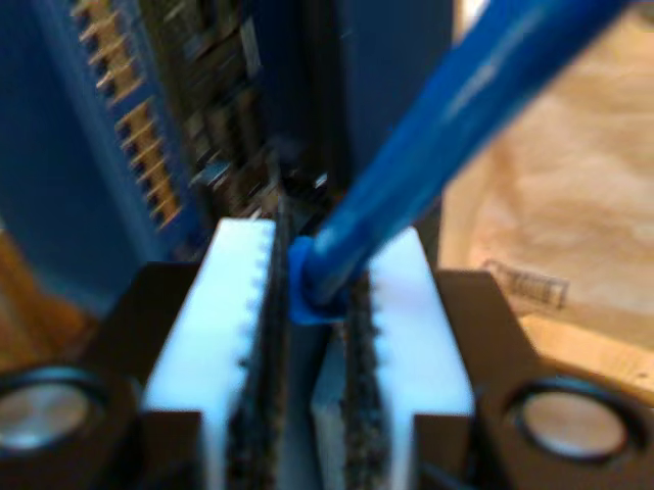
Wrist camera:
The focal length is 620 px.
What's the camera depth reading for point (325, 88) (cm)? 59.7
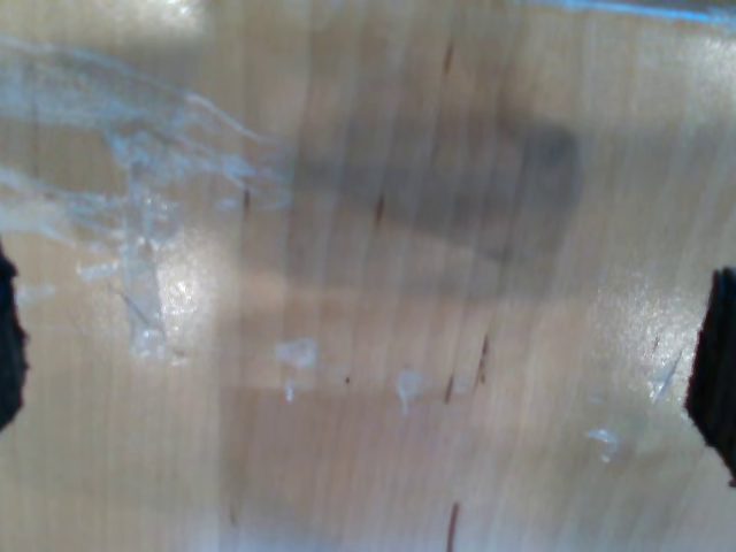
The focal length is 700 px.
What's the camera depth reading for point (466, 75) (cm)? 9.8
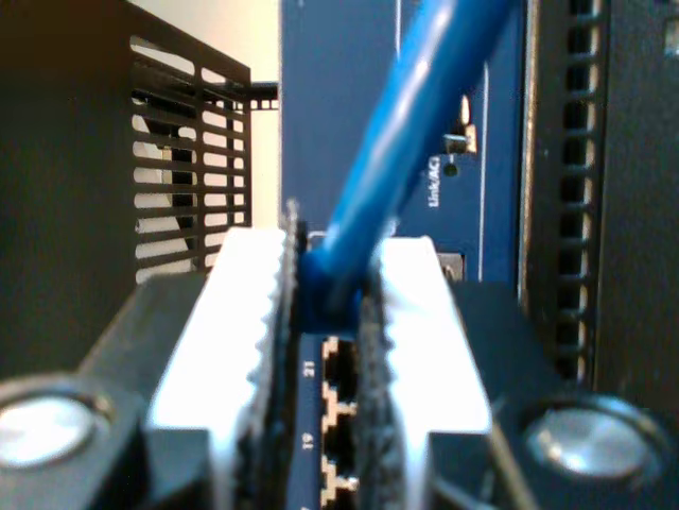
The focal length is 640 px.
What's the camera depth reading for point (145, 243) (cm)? 40.2
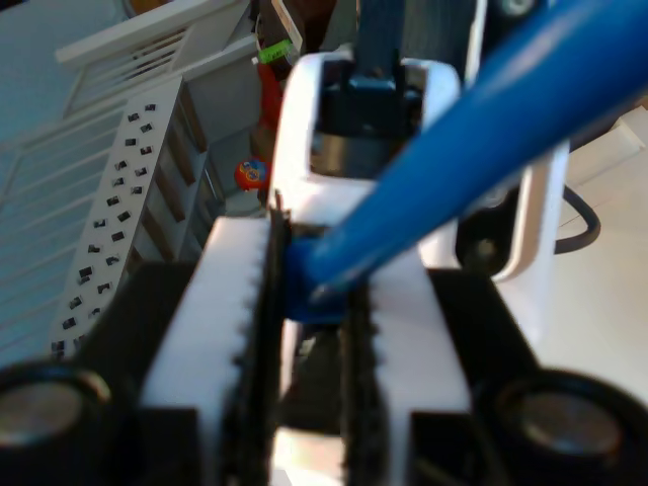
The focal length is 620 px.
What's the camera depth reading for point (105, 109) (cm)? 304.5
